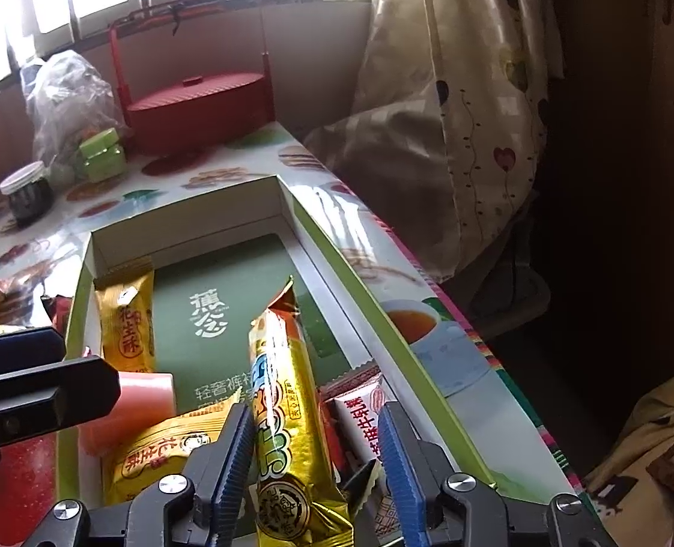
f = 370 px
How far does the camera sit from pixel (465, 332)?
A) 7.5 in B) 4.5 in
A) 7.5 in
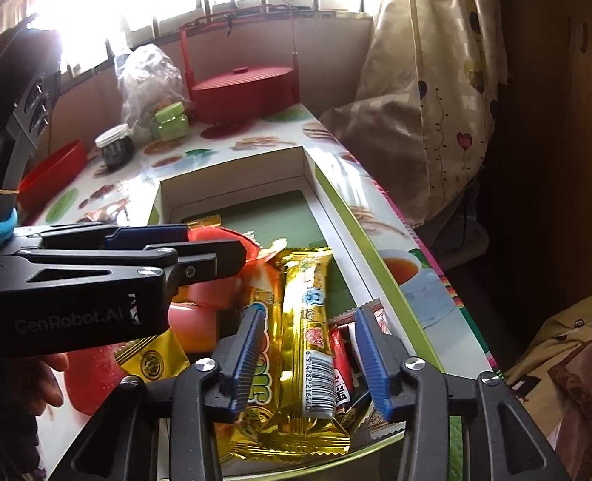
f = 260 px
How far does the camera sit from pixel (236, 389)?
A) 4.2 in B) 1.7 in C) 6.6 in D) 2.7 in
D) 2.7 in
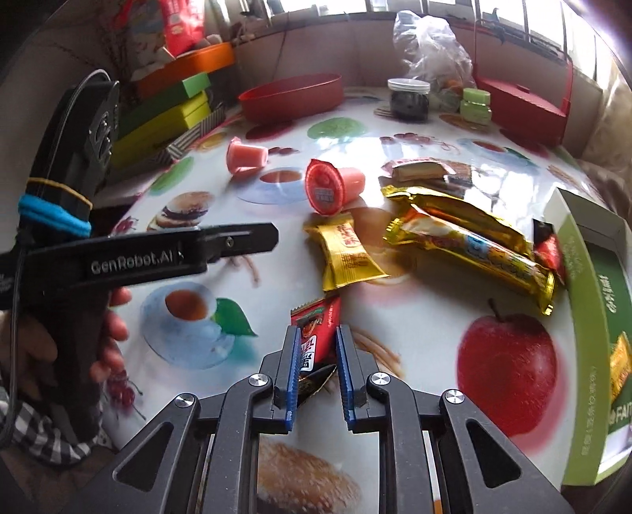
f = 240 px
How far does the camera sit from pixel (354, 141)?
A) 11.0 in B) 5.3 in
A) 11.0 in
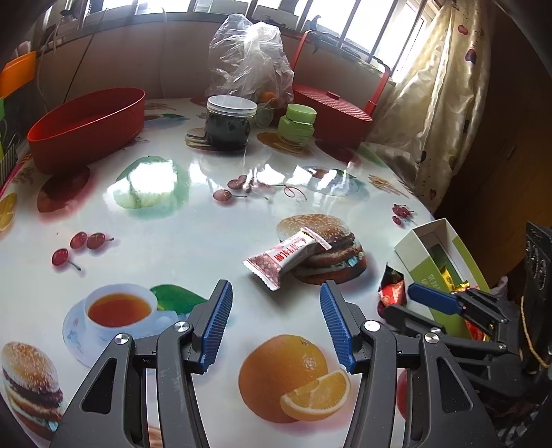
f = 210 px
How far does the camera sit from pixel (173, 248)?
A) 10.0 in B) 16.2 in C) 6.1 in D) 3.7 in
C) 6.1 in
